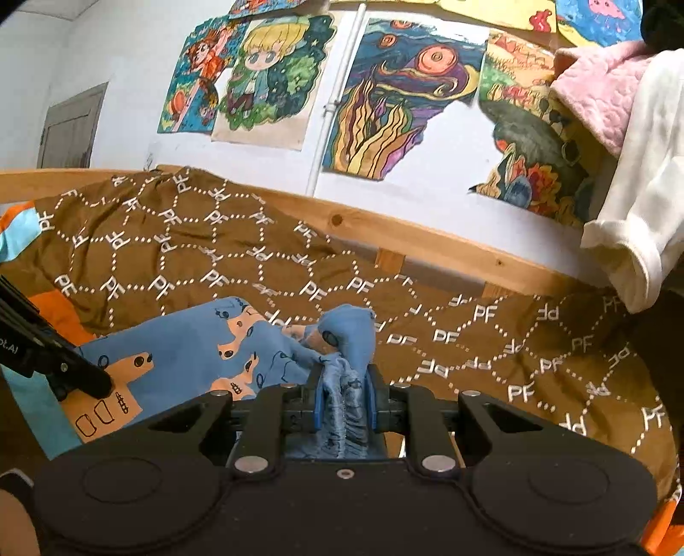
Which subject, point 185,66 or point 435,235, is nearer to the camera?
point 435,235

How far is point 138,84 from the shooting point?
731 mm

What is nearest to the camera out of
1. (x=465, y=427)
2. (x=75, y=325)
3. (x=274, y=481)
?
(x=274, y=481)

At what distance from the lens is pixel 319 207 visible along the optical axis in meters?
0.555

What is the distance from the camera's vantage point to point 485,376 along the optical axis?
1.062ft

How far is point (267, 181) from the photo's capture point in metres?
0.651

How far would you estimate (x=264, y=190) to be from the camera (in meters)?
0.579

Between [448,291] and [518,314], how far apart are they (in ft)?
0.449

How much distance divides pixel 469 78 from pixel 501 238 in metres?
0.317

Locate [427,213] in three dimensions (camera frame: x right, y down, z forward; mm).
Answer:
(147, -150, 563)

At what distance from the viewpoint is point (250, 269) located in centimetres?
44.2

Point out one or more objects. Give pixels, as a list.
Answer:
- pants (205,346)

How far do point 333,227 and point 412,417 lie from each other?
1.637ft

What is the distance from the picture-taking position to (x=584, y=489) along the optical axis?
0.125 ft

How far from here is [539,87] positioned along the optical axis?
0.432 m

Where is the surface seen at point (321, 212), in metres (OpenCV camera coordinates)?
(-0.046, -0.146, 0.556)

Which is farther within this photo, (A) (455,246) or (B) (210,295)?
(A) (455,246)

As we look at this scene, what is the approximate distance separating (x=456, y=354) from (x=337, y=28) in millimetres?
693
